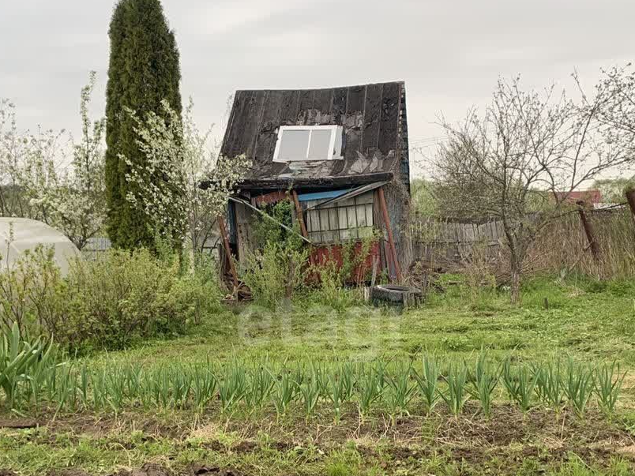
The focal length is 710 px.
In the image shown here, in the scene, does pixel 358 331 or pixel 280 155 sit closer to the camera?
pixel 358 331

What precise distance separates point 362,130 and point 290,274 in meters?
4.99

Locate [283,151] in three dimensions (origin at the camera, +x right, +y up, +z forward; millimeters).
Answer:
(-751, 1940, 15875)

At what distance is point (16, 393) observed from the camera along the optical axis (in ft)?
17.0

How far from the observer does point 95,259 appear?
404 inches

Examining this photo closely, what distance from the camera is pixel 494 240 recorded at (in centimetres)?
1818

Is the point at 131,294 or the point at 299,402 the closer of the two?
the point at 299,402

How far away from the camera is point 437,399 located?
4702mm

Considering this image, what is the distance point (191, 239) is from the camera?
43.5 ft

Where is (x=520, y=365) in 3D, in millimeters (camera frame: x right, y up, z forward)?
(1579, -987, 5527)

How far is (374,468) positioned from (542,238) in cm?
1244

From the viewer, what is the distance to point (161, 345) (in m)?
9.06

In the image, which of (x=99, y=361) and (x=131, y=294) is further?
(x=131, y=294)

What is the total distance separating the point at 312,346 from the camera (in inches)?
324

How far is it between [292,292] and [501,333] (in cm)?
479

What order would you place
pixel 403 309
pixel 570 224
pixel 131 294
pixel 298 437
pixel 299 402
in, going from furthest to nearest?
1. pixel 570 224
2. pixel 403 309
3. pixel 131 294
4. pixel 299 402
5. pixel 298 437

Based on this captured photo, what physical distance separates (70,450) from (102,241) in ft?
52.1

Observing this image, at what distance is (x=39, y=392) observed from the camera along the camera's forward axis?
17.3ft

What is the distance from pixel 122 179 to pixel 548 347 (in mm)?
8435

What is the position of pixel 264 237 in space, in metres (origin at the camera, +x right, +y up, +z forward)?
(-1.08, 0.02, 14.62)

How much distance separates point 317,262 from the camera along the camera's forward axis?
47.9 ft

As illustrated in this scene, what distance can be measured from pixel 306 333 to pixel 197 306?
194cm

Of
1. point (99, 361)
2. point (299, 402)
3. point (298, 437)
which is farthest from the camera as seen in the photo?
point (99, 361)
